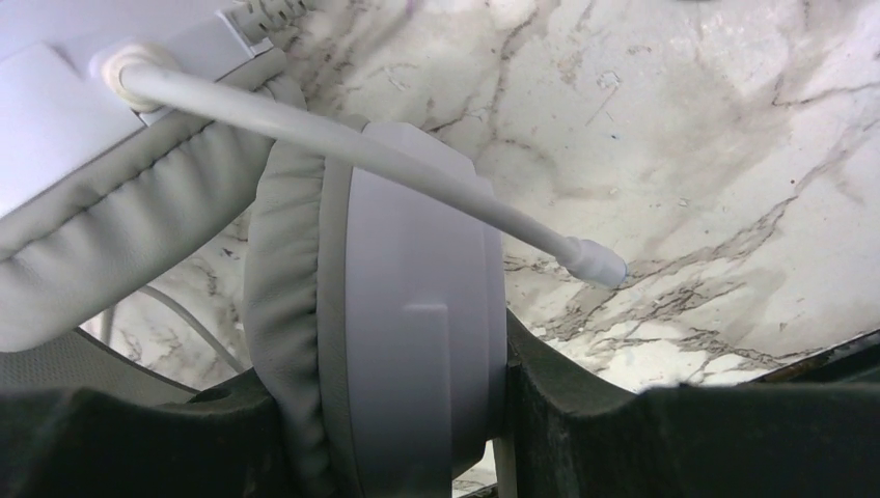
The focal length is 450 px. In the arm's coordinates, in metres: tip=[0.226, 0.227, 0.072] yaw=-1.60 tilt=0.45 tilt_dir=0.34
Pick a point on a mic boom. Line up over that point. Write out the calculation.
Mic boom: at (415, 172)
Spot straight below the gripper: (454, 234)
Gap right in the picture: about 0.006 m (as if seen from straight overhead; perspective puts the point's pixel left of the landing spot)
Gap up in the picture: about 0.057 m
Picture right, in the arm's axes = (cos(yaw), sin(yaw)) = (cos(-1.60), sin(-1.60)) = (-0.029, -1.000)
Picture up, in the arm's axes = (-sin(yaw), cos(yaw)) = (1.000, -0.029)
Move = gap right * picture right + gap up * picture up = 0.006 * (-0.029, -1.000) + 0.057 * (1.000, -0.029) = (0.057, -0.008) m
Goal = tip + move = (0.226, 0.227) + (0.057, -0.008) = (0.283, 0.219) m
Length of the move = sqrt(0.057^2 + (-0.008)^2) = 0.058 m
Already lined up (within 0.02 m)? 0.058 >= 0.02, so no
